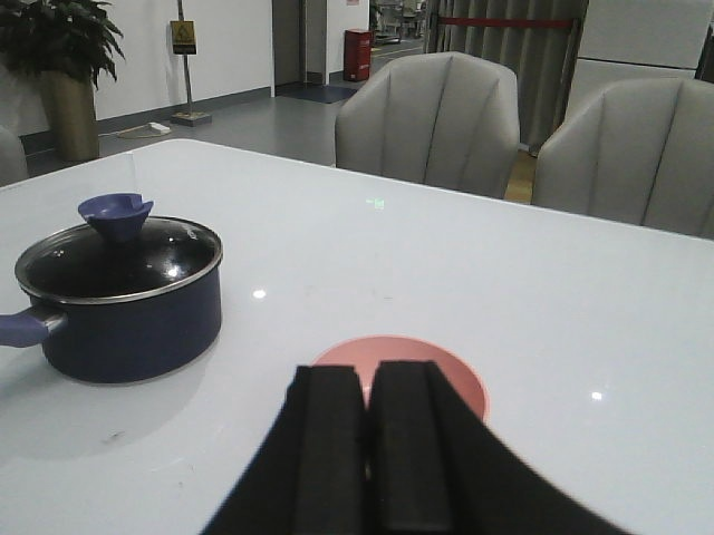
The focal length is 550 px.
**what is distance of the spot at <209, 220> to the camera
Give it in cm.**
About 81.3 cm.

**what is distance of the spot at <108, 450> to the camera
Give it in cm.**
About 41.2 cm.

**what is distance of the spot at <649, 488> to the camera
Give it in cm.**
About 40.0 cm.

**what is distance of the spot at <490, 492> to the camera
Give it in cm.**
About 7.3 cm.

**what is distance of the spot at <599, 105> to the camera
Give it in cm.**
About 121.1 cm.

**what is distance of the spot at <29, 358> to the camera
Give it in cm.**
About 50.7 cm.

